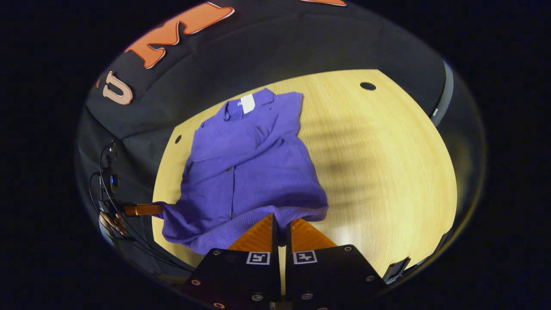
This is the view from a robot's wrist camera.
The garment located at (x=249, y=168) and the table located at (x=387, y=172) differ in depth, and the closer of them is the table.
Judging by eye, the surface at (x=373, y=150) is 0.23 m from the camera.
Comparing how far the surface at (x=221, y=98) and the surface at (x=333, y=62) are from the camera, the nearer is the surface at (x=333, y=62).
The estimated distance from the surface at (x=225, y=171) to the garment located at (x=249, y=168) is 0.07 m.
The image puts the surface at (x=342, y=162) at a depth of 0.25 m.
